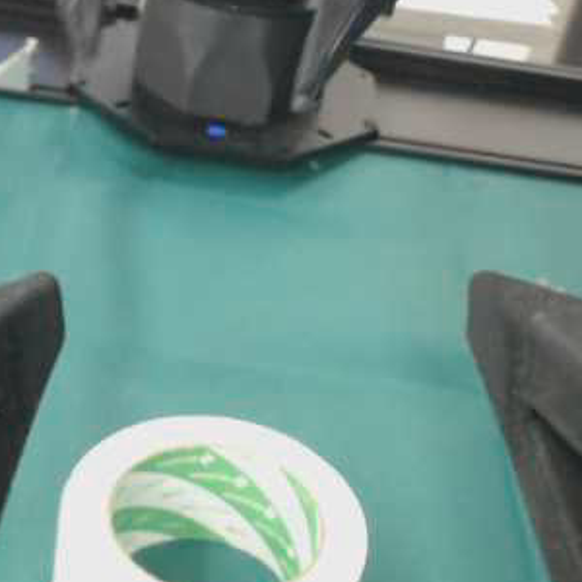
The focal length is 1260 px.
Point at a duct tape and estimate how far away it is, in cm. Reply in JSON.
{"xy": [216, 480], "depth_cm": 46.6}
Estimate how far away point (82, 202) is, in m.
0.714
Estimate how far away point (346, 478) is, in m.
0.546
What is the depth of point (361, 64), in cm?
96.3
